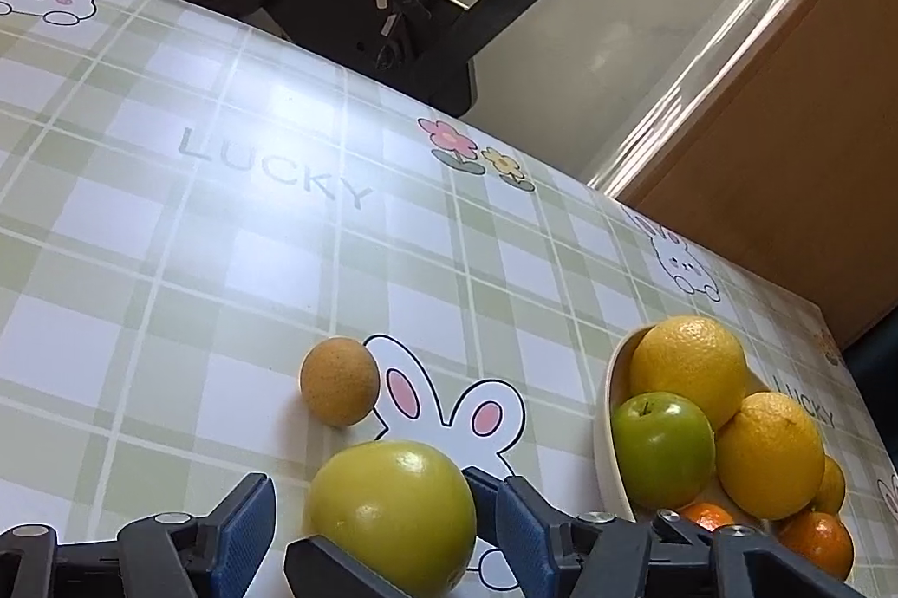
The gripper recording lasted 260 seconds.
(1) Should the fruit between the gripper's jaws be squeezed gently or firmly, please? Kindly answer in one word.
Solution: Gently
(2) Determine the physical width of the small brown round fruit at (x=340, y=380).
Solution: 2.5 centimeters
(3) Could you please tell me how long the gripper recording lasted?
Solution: 260 seconds
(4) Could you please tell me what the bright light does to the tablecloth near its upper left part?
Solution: It causes a whitish glare
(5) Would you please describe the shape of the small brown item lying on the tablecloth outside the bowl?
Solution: It is round, like a small ball.
